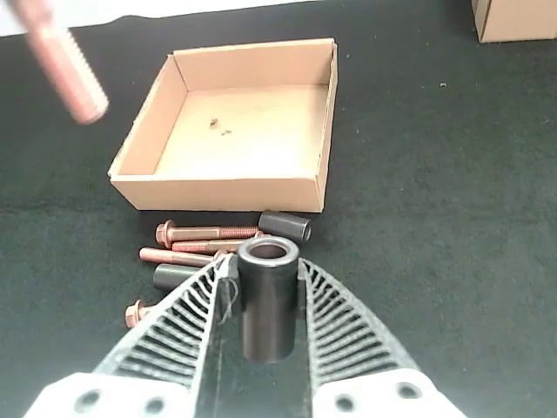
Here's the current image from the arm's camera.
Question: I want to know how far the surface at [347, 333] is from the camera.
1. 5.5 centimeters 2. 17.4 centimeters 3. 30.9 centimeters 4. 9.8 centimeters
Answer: 4.

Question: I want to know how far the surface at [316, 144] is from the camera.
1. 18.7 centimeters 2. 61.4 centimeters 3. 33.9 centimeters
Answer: 3.

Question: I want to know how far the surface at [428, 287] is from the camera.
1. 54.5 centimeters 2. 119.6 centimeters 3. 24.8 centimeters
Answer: 3.

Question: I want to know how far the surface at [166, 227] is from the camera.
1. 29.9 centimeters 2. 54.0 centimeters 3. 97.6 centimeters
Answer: 1.

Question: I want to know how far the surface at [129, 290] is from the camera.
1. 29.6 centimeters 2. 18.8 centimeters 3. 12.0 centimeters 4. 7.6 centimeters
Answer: 1.

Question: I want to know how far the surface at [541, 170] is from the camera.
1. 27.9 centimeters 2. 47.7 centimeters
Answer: 1.

